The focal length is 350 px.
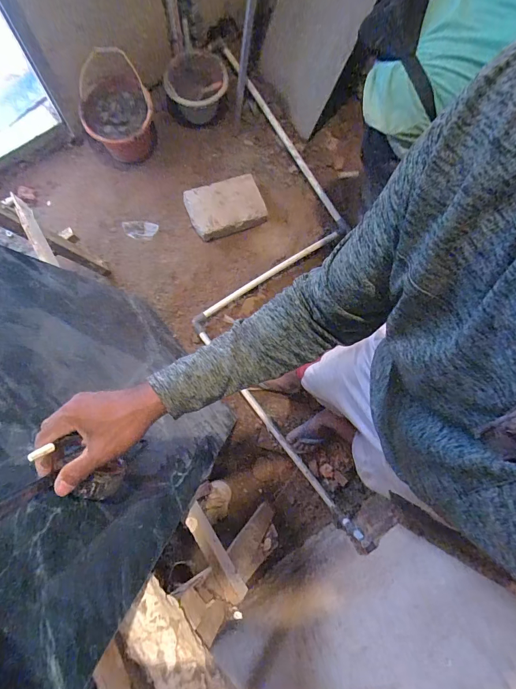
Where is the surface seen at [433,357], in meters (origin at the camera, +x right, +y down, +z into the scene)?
(0.137, 0.010, 0.288)

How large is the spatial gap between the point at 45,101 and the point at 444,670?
219.9 cm

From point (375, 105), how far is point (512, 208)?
665mm

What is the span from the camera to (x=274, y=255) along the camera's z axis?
4.944 ft

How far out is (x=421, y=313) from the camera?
0.295 meters

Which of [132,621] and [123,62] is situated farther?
[123,62]

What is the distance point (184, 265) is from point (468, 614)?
1333 mm

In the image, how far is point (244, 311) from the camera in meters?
1.490

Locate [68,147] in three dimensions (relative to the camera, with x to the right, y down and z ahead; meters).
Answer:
(-0.882, -0.911, 1.586)

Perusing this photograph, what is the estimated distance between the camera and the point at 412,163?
0.276m

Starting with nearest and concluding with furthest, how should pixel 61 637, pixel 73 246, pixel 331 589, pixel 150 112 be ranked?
pixel 61 637 → pixel 331 589 → pixel 73 246 → pixel 150 112

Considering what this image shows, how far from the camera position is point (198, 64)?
1.523 metres

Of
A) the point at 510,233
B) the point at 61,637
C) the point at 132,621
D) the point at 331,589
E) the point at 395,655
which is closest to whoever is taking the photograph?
the point at 510,233

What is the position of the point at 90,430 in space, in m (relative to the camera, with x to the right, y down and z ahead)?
(-0.172, 0.088, 0.346)

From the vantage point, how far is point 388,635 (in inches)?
27.15

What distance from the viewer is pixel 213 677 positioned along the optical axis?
1.354 ft

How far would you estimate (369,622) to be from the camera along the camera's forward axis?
747 mm

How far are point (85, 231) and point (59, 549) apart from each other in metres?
1.489

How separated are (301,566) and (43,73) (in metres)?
2.065

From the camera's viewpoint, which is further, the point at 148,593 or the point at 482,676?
the point at 482,676

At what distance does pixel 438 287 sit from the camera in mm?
270

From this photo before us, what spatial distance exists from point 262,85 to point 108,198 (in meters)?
0.782

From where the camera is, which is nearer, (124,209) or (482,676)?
(482,676)
